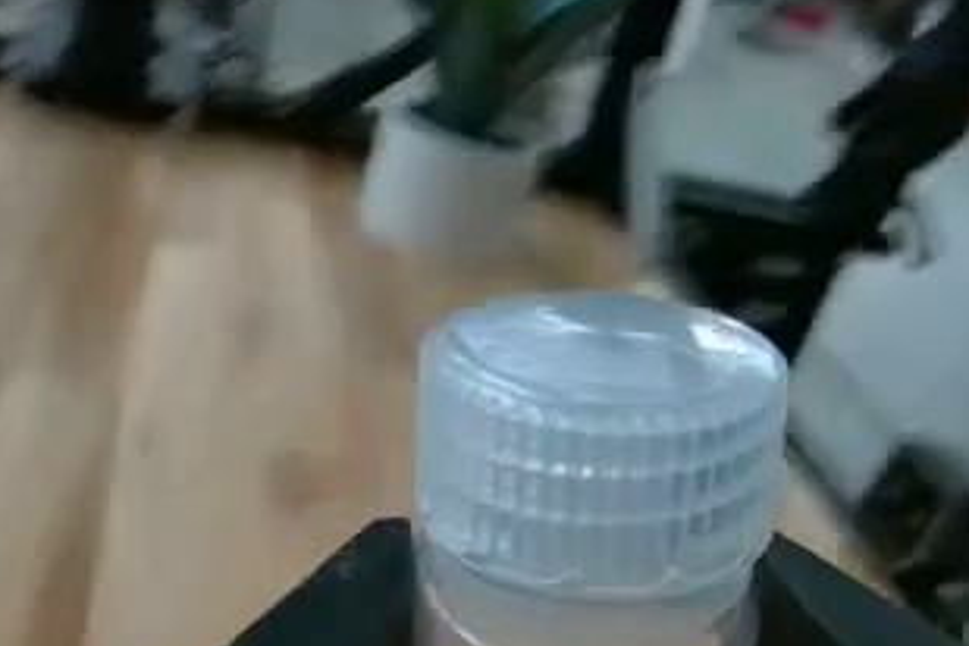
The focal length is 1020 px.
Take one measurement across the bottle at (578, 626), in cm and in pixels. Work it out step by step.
True span: about 3.1 cm
Edge pixels: (419, 620), (754, 634)
Span in pixels = sqrt((754 - 419)^2 + (634 - 620)^2) = 335 px
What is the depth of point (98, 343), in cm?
45.1
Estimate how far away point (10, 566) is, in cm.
32.2
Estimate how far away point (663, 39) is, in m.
0.744
